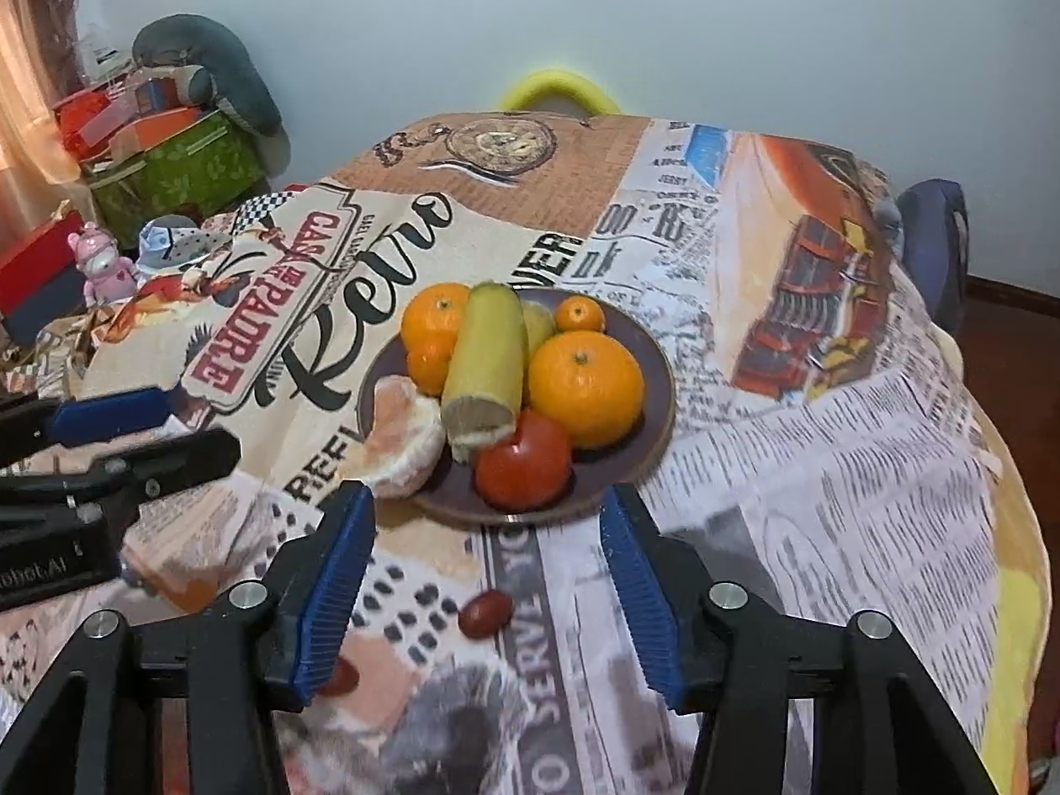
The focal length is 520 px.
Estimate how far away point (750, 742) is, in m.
0.04
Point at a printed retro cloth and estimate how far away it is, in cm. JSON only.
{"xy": [792, 442], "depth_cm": 26.6}
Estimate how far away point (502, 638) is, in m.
0.21
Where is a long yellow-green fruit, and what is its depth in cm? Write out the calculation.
Location: (485, 359)
Endpoints: (448, 368), (524, 379)
Apparent span = √((524 - 448)² + (379 - 368)²) = 77 px
True span ≈ 3.6 cm
Distance = focal length × true span / apparent span = 520 × 3.6 / 77 = 24.3 cm
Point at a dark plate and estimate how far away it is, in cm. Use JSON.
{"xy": [654, 351], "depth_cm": 32.2}
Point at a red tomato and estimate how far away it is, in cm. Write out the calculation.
Location: (522, 460)
Endpoints: (488, 505), (564, 433)
Apparent span = √((564 - 488)² + (505 - 433)²) = 105 px
True span ≈ 5.1 cm
Distance = focal length × true span / apparent span = 520 × 5.1 / 105 = 25.3 cm
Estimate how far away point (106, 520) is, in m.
0.10
